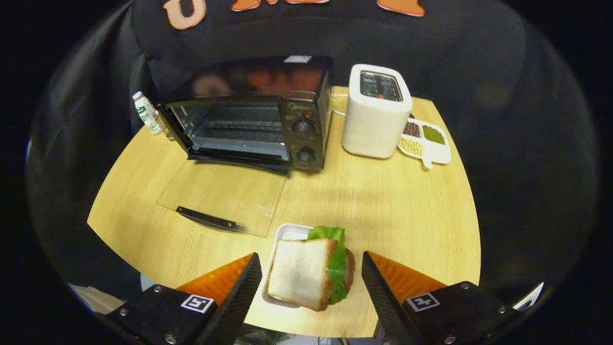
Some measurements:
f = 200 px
| distance from point [462, 168] to point [199, 178] (millimetres) | 661 |
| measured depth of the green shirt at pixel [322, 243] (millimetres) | Not found. |
| the wooden table at pixel [389, 205] observed depth (millimetres) | 360 |
